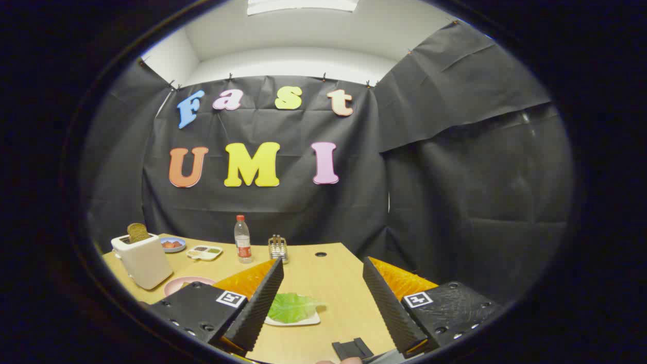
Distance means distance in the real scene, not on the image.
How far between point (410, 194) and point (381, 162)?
1.135 ft

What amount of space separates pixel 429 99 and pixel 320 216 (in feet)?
3.383

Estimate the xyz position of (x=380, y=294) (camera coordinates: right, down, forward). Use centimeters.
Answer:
(4.0, 9.2, 8.6)

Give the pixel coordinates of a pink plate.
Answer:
(184, 283)

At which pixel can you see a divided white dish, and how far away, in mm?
(204,252), 550 mm

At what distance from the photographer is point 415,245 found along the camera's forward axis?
2.453 feet

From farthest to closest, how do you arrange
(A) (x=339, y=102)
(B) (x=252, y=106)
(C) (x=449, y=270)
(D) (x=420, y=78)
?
(A) (x=339, y=102) → (B) (x=252, y=106) → (D) (x=420, y=78) → (C) (x=449, y=270)

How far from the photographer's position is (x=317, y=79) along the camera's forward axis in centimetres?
112.5

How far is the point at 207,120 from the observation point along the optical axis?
35.44 inches

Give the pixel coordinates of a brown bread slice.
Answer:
(137, 232)

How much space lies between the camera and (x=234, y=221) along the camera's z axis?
0.895m

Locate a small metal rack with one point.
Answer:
[277,249]

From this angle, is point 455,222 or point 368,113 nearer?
point 455,222

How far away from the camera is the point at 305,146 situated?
41.93 inches

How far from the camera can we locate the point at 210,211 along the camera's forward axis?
0.855m

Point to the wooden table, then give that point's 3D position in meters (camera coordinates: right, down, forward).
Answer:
[330, 275], at (0.023, 0.383, 0.502)

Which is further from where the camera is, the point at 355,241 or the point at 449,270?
the point at 355,241

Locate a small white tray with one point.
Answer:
(305,321)

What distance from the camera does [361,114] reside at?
1.125m

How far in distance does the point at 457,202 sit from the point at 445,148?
286 millimetres

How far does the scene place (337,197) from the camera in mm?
1076

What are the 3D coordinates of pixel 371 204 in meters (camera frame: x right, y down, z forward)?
(0.316, 0.171, 1.054)

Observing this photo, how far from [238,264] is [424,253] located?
88.9 cm
